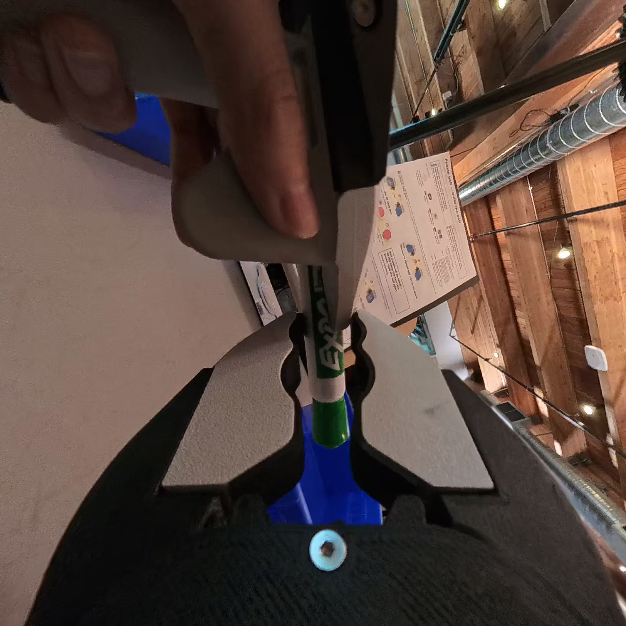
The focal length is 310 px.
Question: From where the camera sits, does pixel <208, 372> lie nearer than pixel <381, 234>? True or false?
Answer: true

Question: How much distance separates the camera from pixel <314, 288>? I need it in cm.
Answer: 12.4 centimetres

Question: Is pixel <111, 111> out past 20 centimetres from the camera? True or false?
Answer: false

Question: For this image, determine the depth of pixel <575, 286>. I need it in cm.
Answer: 370.0 centimetres

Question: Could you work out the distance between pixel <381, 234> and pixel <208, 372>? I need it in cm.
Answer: 55.6 centimetres

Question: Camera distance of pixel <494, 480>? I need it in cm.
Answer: 6.0 centimetres

